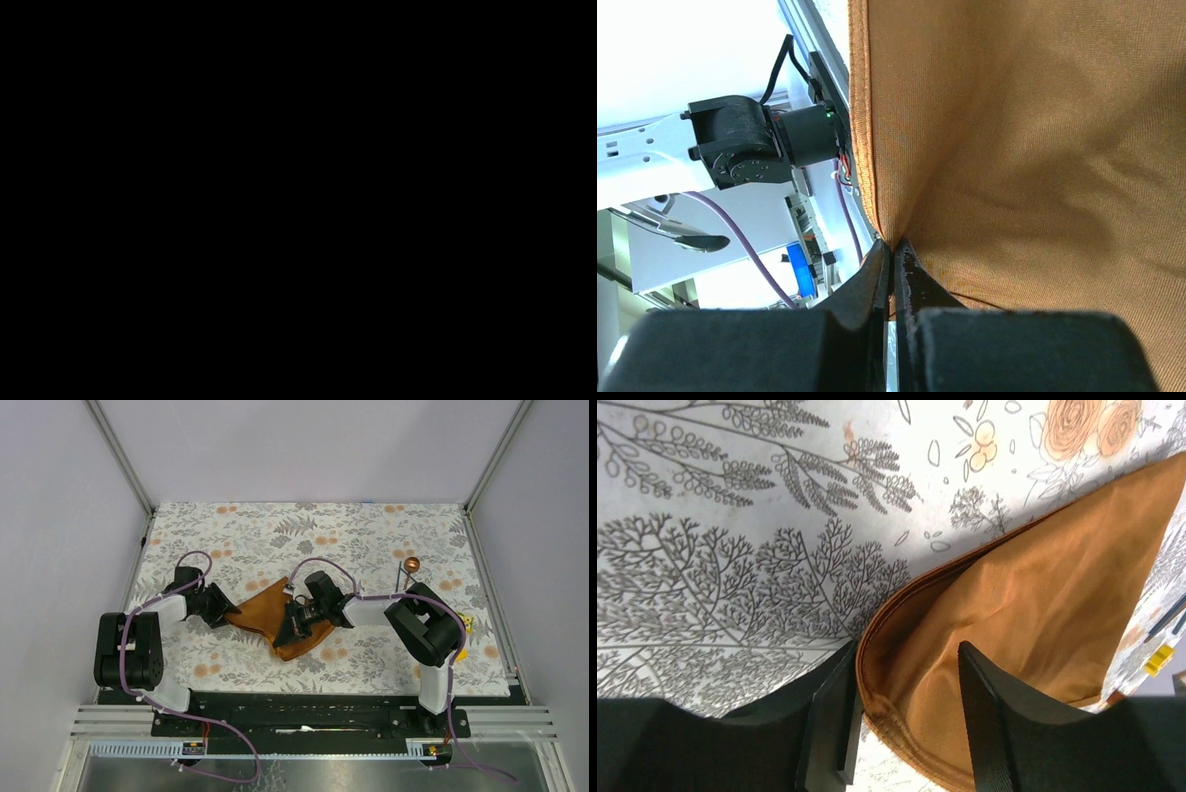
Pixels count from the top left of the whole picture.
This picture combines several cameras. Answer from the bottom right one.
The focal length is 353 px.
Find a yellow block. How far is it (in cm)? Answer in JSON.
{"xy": [1158, 659], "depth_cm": 61.3}
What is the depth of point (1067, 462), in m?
0.16
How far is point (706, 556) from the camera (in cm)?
9.5
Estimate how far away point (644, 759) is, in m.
0.03
